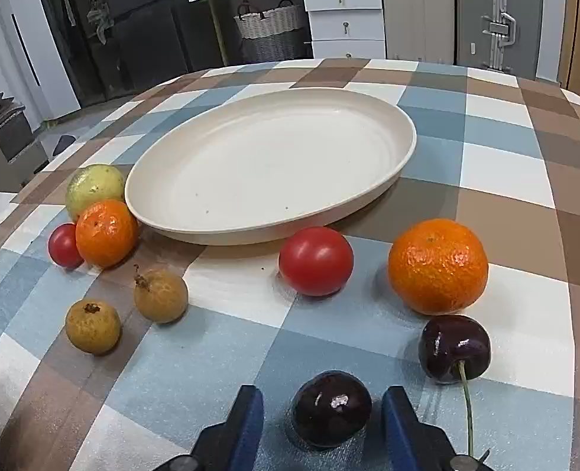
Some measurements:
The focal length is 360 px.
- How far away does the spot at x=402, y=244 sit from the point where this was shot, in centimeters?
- 14.0 cm
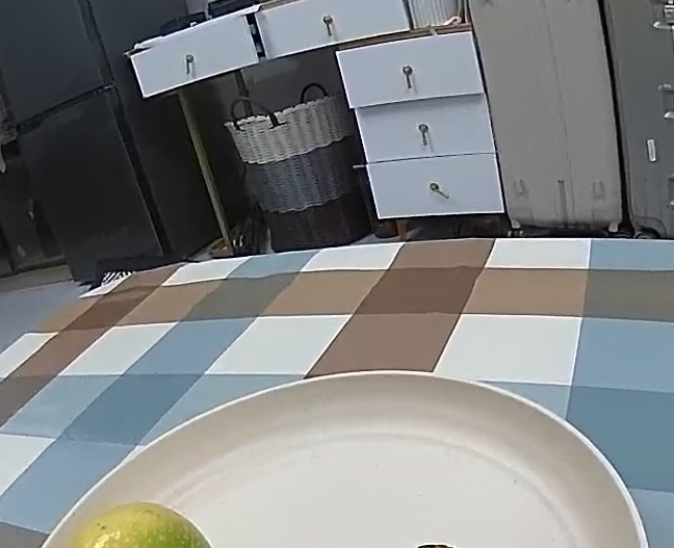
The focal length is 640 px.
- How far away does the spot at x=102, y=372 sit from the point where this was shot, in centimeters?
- 38.9 cm
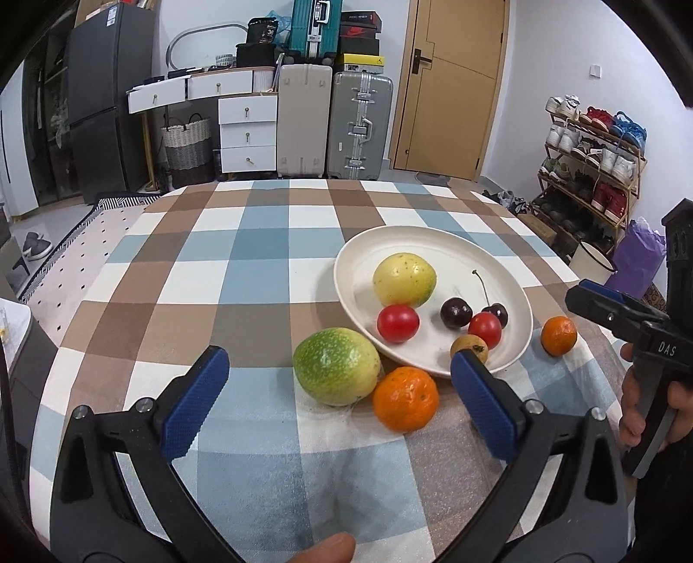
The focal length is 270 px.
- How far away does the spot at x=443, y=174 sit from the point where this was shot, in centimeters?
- 218.1 cm
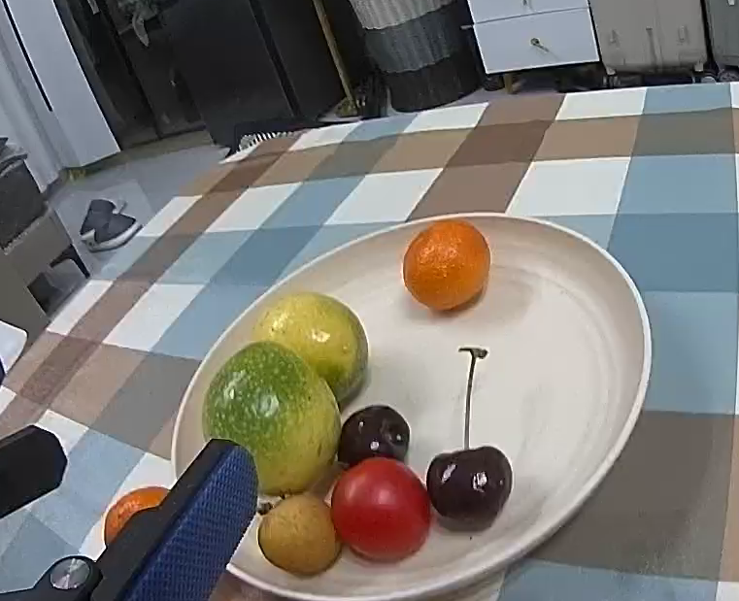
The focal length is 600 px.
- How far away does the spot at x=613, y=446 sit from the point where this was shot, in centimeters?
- 15.7 cm
